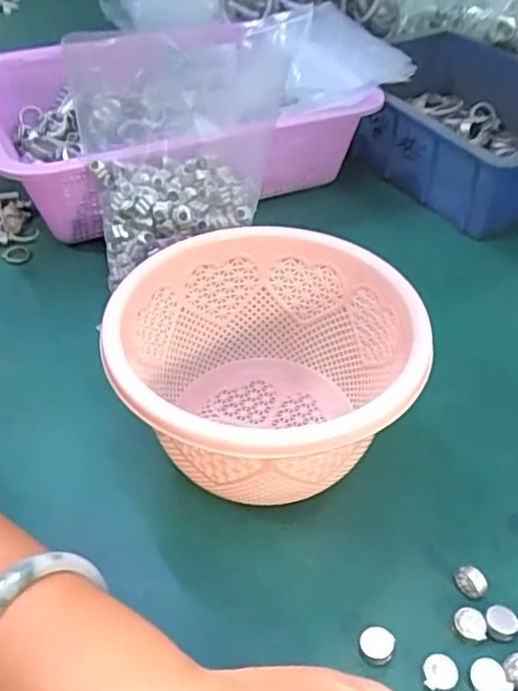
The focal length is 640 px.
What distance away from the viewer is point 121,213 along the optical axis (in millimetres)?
401

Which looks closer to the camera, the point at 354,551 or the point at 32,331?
the point at 354,551

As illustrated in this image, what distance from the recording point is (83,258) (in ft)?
1.57

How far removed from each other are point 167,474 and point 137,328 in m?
0.08

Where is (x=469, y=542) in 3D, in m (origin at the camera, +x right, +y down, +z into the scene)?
(0.103, 0.097, 0.311)

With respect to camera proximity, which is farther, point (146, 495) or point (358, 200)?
point (358, 200)

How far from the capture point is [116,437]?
35.4 centimetres

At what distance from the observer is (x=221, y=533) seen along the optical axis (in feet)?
1.03

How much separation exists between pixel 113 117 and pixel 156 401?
37.6 cm

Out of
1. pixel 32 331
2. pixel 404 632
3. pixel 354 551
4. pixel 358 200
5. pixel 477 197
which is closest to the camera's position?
pixel 404 632

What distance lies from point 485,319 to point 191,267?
0.21 metres

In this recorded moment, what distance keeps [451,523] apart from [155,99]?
44.8 centimetres

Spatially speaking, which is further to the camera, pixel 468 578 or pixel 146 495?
pixel 146 495

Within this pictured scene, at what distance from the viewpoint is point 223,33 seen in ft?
2.07

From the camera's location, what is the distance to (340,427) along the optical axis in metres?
0.25

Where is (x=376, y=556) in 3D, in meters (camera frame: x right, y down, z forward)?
(0.056, 0.101, 0.304)

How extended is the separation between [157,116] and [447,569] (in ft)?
1.45

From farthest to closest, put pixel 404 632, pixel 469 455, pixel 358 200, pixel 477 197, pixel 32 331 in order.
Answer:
pixel 358 200
pixel 477 197
pixel 32 331
pixel 469 455
pixel 404 632

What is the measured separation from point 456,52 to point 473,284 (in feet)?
1.05

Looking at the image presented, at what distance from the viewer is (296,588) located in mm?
292

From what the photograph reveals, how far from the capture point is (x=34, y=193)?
429mm

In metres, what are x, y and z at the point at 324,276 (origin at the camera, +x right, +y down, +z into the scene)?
(0.036, -0.038, 0.355)

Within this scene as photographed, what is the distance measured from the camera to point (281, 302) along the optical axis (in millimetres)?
373
